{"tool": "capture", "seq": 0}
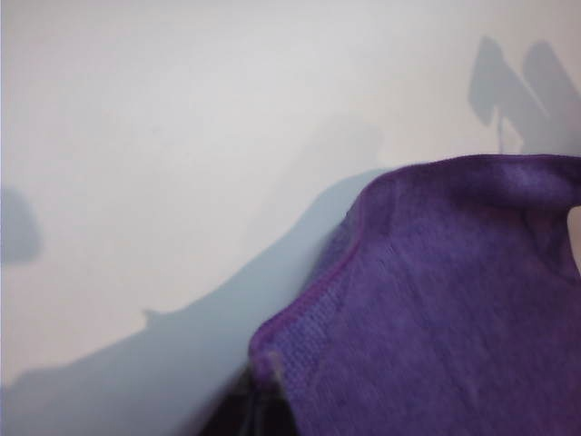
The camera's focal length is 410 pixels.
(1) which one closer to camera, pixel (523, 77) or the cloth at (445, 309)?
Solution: That would be the cloth at (445, 309).
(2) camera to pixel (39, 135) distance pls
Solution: The depth is 14.4 centimetres.
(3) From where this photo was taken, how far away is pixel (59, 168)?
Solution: Looks like 14.5 centimetres.
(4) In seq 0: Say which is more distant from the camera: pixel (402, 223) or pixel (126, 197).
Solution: It would be pixel (402, 223).
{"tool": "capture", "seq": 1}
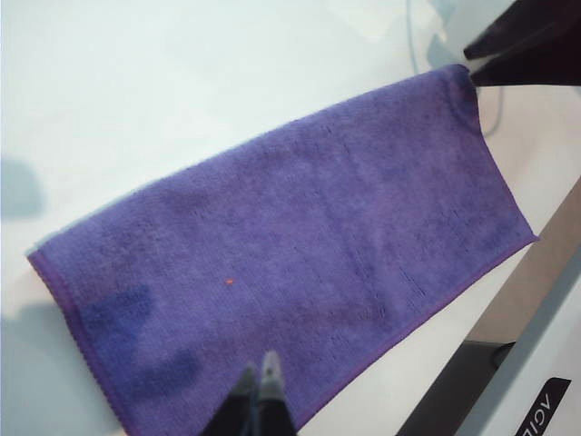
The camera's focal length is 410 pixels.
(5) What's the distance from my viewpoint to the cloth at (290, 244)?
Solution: Roughly 22.5 centimetres.
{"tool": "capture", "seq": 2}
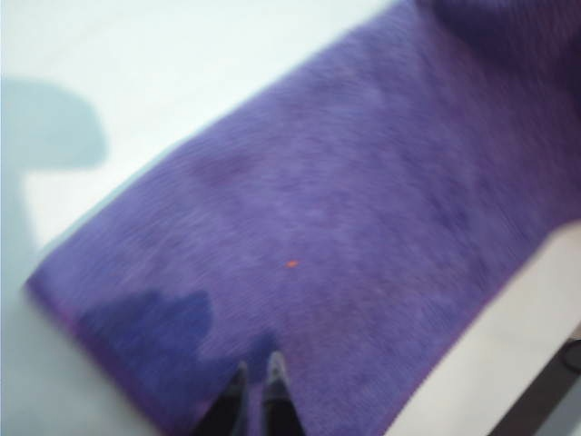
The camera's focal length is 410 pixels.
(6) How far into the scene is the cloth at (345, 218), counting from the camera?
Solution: 17.6 centimetres or so.
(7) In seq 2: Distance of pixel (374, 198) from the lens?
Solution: It's about 18.3 centimetres away.
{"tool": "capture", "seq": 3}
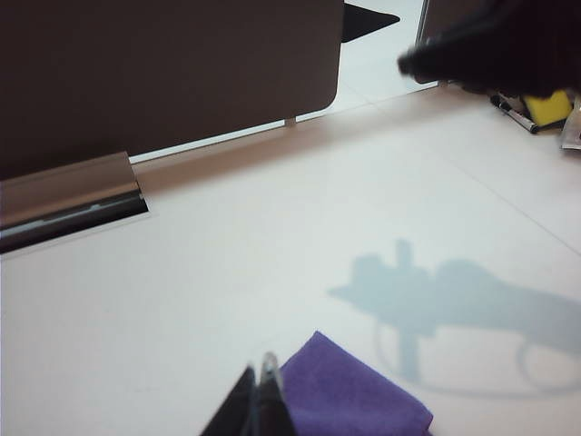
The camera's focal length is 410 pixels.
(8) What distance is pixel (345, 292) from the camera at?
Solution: Pixel (345, 292) sits about 52.8 centimetres away.
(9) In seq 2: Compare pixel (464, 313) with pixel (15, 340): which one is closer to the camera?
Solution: Pixel (15, 340) is closer to the camera.
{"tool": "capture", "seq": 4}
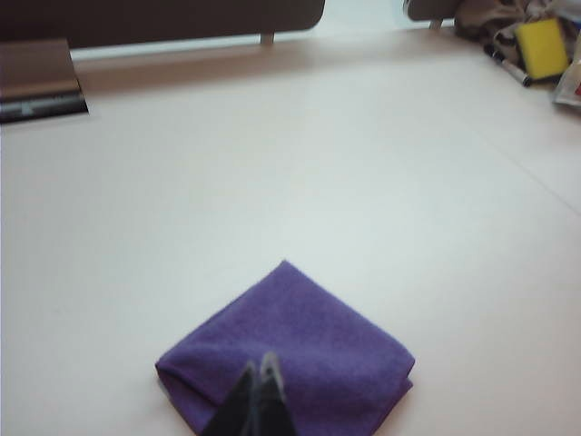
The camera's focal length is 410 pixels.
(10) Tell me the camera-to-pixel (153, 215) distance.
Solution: Looks like 43.0 centimetres.
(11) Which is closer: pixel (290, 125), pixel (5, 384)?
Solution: The nearer one is pixel (5, 384).
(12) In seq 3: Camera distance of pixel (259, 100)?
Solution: Its depth is about 75.8 centimetres.
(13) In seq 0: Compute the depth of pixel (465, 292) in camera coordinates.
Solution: I'd estimate 23.0 centimetres.
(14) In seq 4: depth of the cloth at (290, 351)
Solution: The cloth at (290, 351) sits about 31.9 centimetres away.
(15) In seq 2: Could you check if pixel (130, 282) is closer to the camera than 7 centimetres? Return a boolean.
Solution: false
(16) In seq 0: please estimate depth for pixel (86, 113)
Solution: Looks like 15.4 centimetres.
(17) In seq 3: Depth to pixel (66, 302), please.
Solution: It's about 51.6 centimetres away.
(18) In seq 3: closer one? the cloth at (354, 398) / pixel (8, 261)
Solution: the cloth at (354, 398)
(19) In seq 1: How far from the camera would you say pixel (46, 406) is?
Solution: Approximately 18.0 centimetres.
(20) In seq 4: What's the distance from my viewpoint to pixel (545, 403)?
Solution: 34.8 centimetres from the camera.
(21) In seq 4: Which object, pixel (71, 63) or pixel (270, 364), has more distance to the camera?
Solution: Pixel (71, 63) is deeper.
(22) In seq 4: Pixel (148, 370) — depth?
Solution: About 32.1 centimetres from the camera.
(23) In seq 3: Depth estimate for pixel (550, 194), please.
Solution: 67.9 centimetres or so.
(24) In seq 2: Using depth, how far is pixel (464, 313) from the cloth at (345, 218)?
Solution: Roughly 8.9 centimetres in a straight line.
